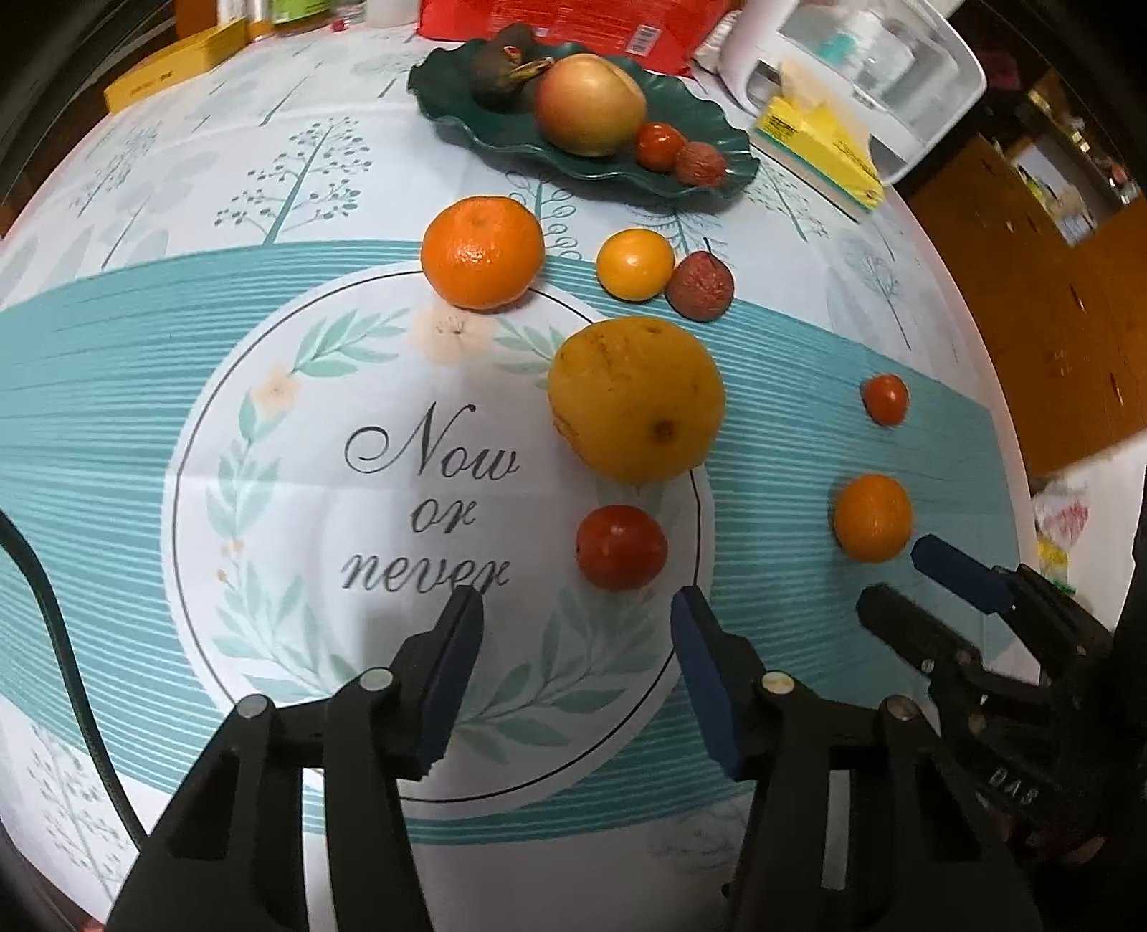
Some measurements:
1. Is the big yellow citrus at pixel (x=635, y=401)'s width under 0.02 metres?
no
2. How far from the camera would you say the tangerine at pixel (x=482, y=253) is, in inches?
I'd say 5.1 inches.
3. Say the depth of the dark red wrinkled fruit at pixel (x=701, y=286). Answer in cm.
That's 16.9 centimetres.
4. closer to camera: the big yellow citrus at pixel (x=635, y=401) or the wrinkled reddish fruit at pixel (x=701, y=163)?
Pretty sure it's the big yellow citrus.
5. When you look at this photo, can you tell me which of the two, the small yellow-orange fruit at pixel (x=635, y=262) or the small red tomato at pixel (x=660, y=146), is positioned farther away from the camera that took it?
The small red tomato is more distant.
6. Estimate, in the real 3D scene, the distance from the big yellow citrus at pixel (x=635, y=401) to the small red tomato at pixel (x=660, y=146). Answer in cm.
roughly 19.3 centimetres
